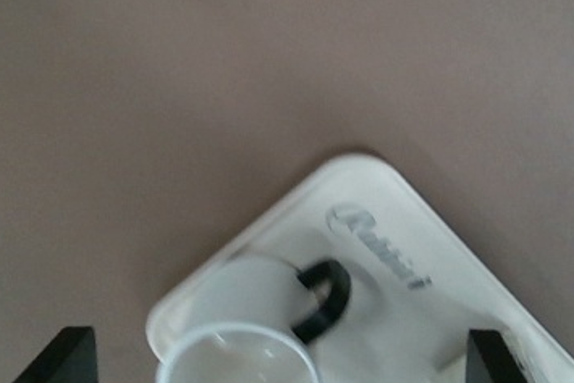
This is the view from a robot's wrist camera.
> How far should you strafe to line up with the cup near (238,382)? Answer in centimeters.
The lateral shift required before the jaws line up with the cup near (238,382) is 4.6cm to the left.
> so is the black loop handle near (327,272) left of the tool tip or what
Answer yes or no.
no
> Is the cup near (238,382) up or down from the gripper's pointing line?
To aim directly at the cup near (238,382), the end effector must shift, in its own frame, down.
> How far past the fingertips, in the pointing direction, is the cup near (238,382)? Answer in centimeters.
The approach depth from the fingertips to the cup near (238,382) is about 24.8cm.
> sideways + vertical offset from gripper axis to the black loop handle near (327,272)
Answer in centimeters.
To line the gripper up with the black loop handle near (327,272) in its own frame, it should move 1.4cm to the right and 5.5cm down.
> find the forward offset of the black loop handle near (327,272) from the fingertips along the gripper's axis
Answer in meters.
The black loop handle near (327,272) lies ahead of the gripper tips, along the gripper axis, by 0.244m.
